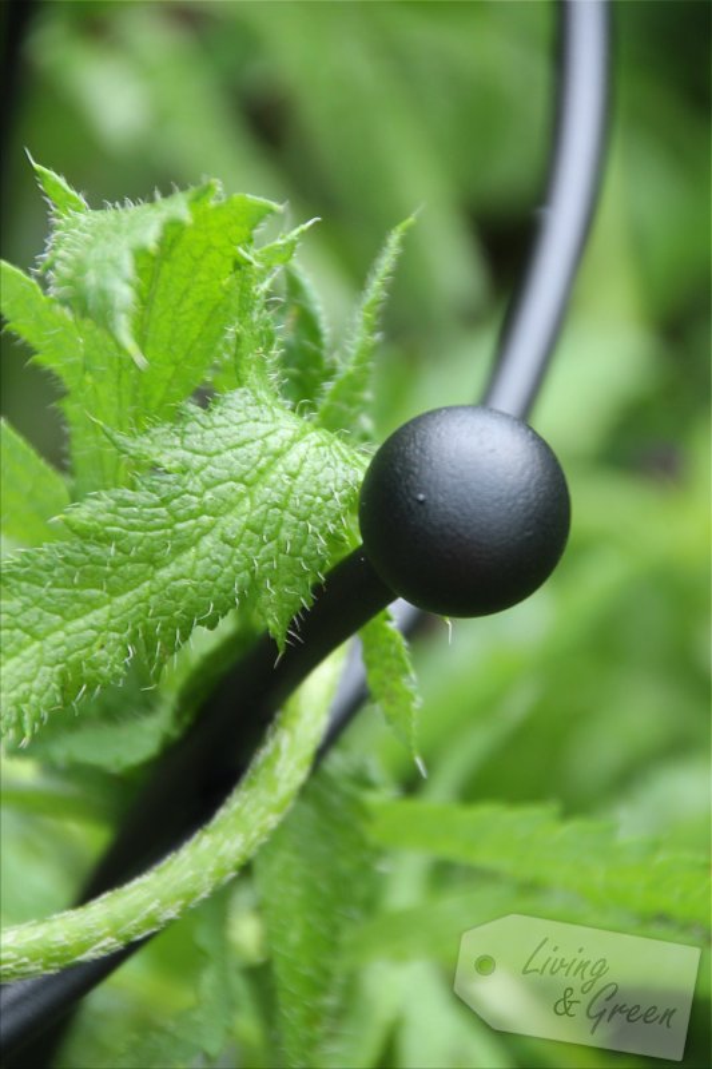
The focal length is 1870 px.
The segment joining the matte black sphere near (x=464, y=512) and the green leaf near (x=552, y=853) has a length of 0.10 m.
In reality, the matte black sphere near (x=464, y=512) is 0.02 m wide.
